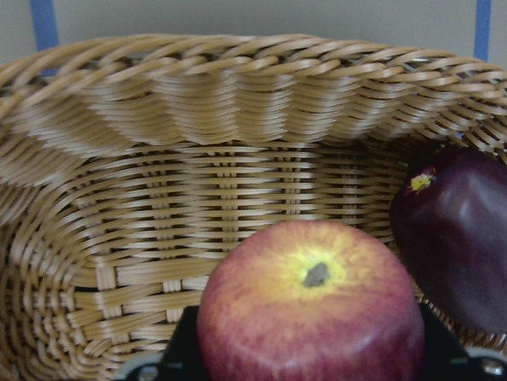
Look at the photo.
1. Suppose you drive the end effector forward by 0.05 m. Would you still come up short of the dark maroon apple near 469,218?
No
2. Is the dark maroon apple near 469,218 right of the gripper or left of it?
Right
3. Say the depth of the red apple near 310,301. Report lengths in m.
About 0.126 m
